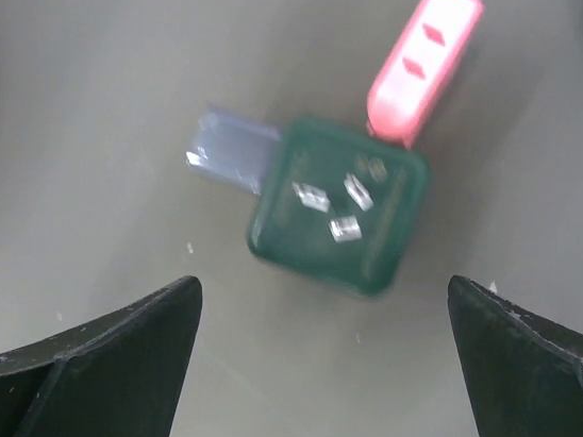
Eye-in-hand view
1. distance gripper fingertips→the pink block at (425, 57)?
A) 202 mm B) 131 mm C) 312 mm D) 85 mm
D
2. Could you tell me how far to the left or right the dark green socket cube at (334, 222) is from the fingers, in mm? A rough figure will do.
Right by 4 mm
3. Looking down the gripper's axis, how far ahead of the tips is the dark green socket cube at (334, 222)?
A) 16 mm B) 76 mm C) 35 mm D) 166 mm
A
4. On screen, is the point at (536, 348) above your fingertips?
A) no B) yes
A
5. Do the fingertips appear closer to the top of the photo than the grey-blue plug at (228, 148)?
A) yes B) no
B
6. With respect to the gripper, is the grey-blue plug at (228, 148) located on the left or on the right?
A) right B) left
B
